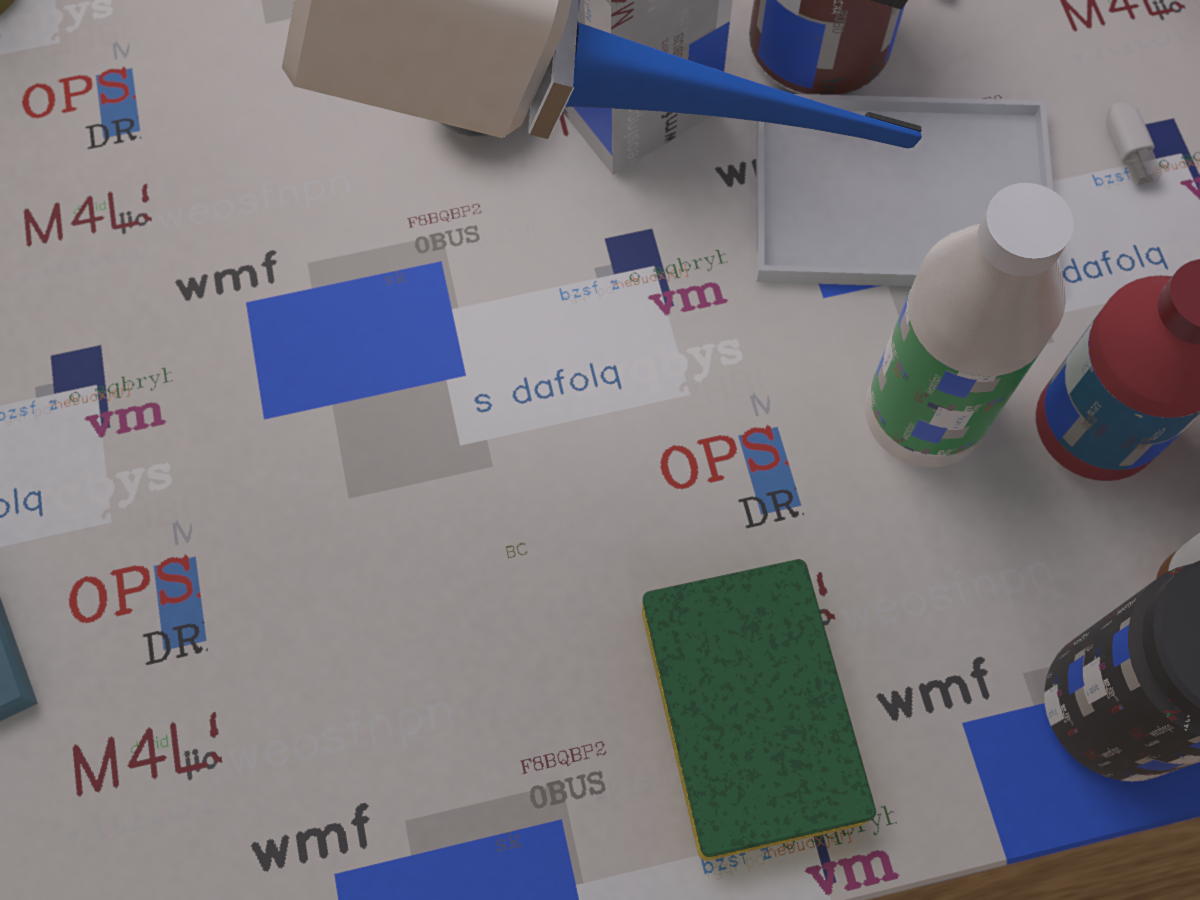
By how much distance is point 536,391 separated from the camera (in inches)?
25.10

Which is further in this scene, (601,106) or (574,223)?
(574,223)

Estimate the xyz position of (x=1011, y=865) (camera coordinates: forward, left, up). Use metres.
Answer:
(1.427, -0.433, -0.437)

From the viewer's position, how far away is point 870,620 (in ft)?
1.96

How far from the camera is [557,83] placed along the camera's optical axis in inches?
13.12

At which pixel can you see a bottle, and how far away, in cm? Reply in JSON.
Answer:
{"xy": [971, 328], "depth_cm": 50.3}

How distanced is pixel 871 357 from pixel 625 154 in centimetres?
15.7

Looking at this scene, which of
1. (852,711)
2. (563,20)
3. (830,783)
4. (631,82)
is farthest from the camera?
(852,711)

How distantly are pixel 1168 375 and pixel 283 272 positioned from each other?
15.87 inches

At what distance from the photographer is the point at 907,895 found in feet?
4.65

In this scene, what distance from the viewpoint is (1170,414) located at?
54.3 centimetres

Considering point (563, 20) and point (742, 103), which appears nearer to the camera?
point (563, 20)

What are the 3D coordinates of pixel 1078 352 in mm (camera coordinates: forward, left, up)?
(571, -202, 41)

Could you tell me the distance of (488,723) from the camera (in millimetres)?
582

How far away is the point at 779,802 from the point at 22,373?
1.320ft

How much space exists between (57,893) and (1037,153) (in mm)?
565

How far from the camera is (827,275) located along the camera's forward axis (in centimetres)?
64.8

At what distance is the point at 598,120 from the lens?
0.65 m

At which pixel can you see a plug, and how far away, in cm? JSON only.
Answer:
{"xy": [1133, 143], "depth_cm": 66.6}
